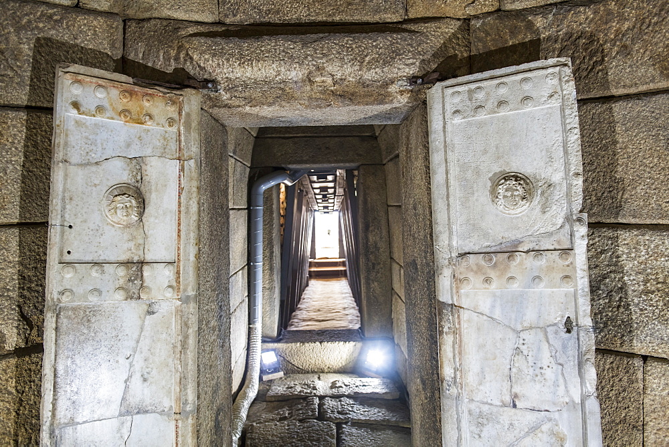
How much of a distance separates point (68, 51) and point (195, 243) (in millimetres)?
1034

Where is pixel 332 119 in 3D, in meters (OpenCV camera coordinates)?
(-0.01, -0.61, 1.81)

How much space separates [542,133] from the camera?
4.15ft

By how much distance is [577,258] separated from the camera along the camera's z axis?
1222mm

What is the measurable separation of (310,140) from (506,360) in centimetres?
266

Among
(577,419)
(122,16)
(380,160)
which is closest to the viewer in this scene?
(577,419)

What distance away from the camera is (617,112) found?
4.47 ft

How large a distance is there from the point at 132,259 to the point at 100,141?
51 cm

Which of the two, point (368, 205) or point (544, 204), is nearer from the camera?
point (544, 204)

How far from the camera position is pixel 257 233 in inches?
125

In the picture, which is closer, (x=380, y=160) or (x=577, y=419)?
(x=577, y=419)

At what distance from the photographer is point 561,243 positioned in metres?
1.24

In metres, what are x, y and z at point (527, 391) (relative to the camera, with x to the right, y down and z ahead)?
(0.79, 0.69, 1.26)

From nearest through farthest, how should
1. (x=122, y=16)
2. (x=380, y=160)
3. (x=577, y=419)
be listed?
(x=577, y=419) → (x=122, y=16) → (x=380, y=160)

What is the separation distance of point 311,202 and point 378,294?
4548mm

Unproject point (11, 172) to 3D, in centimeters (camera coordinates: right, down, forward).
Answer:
(-140, -22, 133)

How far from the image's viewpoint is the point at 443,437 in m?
1.36

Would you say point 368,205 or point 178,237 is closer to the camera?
point 178,237

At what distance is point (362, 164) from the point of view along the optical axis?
327 cm

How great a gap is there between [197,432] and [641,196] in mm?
2231

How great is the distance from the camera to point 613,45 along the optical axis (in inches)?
53.3

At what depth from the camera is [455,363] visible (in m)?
1.33

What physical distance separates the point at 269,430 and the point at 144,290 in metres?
1.86
